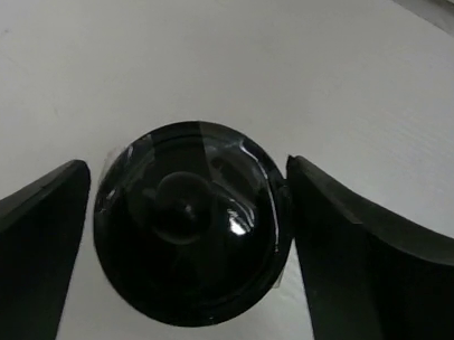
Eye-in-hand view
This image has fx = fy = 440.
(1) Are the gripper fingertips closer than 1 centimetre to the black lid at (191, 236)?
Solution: No
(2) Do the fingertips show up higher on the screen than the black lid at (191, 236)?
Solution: Yes
